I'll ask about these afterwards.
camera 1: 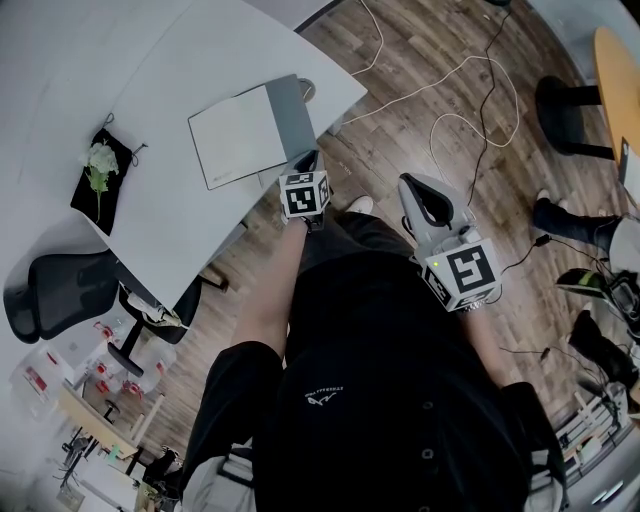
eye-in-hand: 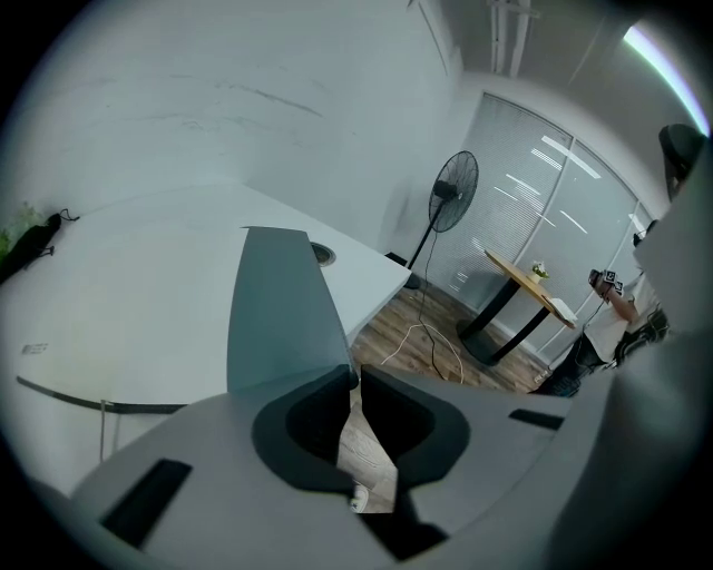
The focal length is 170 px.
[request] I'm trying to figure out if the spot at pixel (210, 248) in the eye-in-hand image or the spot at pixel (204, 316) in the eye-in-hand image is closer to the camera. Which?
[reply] The spot at pixel (204, 316) in the eye-in-hand image.
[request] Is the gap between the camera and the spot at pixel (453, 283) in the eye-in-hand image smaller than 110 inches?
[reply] Yes.
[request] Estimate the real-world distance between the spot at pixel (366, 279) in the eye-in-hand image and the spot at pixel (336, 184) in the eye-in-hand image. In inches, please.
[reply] 31.6 inches.
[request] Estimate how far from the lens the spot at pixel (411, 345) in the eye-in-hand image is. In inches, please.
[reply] 46.1 inches.
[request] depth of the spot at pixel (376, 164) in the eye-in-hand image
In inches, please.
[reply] 36.8 inches.
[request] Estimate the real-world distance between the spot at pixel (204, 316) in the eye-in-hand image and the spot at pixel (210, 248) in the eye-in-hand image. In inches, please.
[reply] 4.4 inches.
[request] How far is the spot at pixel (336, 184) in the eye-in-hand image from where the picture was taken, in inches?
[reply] 31.4 inches.
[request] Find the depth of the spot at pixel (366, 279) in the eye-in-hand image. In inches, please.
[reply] 8.1 inches.
